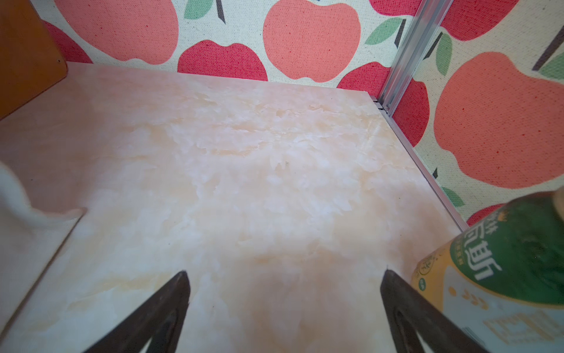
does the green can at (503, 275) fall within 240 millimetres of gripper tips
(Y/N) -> Y.
